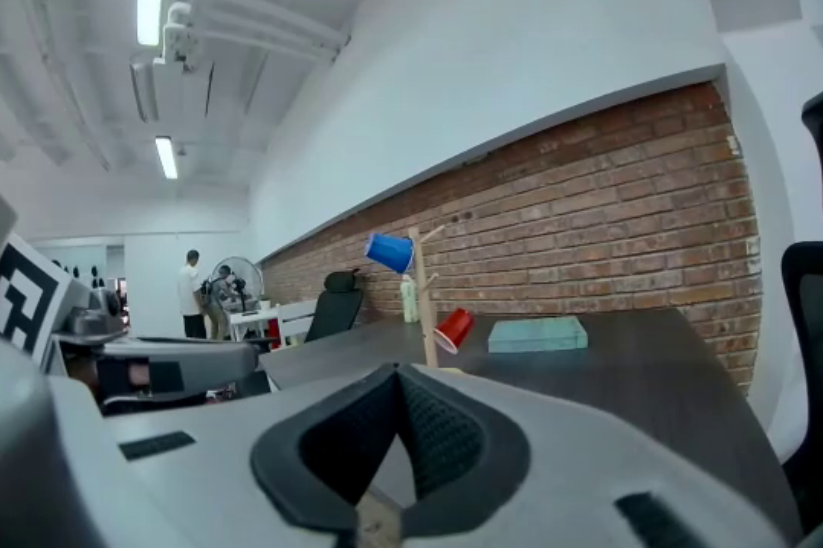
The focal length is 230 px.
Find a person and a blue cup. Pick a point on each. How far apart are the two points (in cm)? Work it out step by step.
Person: pixel (190, 289), depth ~ 256.3 cm
Blue cup: pixel (391, 252), depth ~ 41.3 cm
Gap across the image ~ 292.6 cm
Depth gap = 256.3 - 41.3 = 215.0 cm
Distance = sqrt(gap across the image**2 + depth gap**2) = sqrt(292.6**2 + 215.0**2) = 363.1 cm
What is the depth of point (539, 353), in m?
0.48
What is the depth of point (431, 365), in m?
0.43
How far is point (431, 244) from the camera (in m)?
1.16
